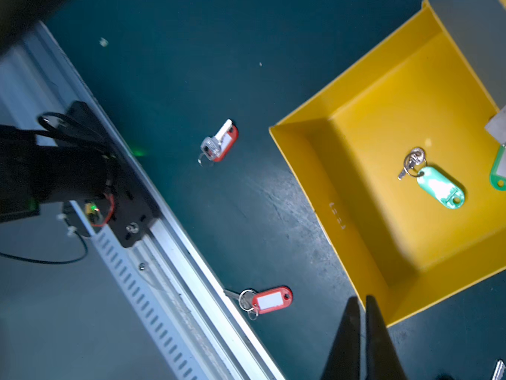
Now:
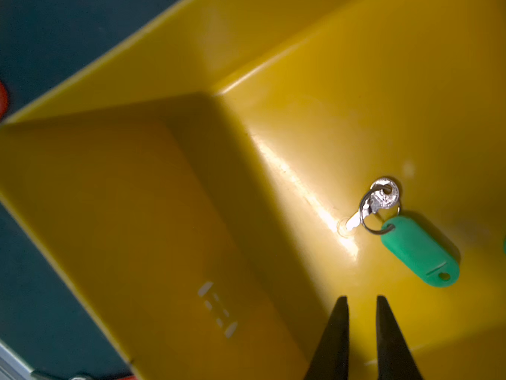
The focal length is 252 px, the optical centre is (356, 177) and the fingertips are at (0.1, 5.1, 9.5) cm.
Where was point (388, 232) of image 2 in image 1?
[421, 176]
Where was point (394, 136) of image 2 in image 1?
[418, 126]
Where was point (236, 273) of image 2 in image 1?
[340, 206]
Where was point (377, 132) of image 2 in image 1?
[409, 125]
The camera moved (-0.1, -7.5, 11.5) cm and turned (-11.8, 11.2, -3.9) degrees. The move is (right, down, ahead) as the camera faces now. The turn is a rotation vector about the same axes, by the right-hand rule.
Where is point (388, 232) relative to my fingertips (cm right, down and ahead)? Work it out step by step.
Same point in image 1: (421, 176)
Lens distortion: small
Without the rotation = (421, 176) rotated by (11.8, -11.2, 3.9) degrees = (373, 127)
Disparity in y = 127 - 232 = -105 px
Pixels from centre = 127 - 177 = -50 px
Depth = (focal length × move down - pixels from centre × move ahead) / disparity = (252 × (-7.5) - (-50) × 11.5) / (-105) = (-1890 - (-575)) / (-105) = -1315 / (-105) = 12.5 cm
Right of the camera = (x - centre x) × depth / focal length = (388 - 356) × 12.5 / 252 = 1.6 cm
Down from the camera = (y - centre y) × depth / focal length = (232 - 177) × 12.5 / 252 = 2.7 cm
From the fingertips = (right, down, depth) - fingertips = (1.6, 2.7, 12.5) - (0.1, 5.1, 9.5) = (1.5, -2.4, 3.0) cm
Is that point where the fingertips would close? no
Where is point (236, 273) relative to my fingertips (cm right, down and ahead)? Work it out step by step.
Same point in image 1: (340, 206)
Lens distortion: small
Without the rotation = (340, 206) rotated by (11.8, -11.2, 3.9) degrees = (289, 151)
Disparity in y = 151 - 273 = -122 px
Pixels from centre = 151 - 177 = -26 px
Depth = (focal length × move down - pixels from centre × move ahead) / disparity = (252 × (-7.5) - (-26) × 11.5) / (-122) = (-1890 - (-299)) / (-122) = -1591 / (-122) = 13.0 cm
Right of the camera ≈ -6.2 cm
Down from the camera ≈ 4.6 cm
From the fingertips = (right, down, depth) - fingertips = (-6.2, 4.6, 13.0) - (0.1, 5.1, 9.5) = (-6.3, -0.5, 3.5) cm
Is that point where the fingertips would close? no
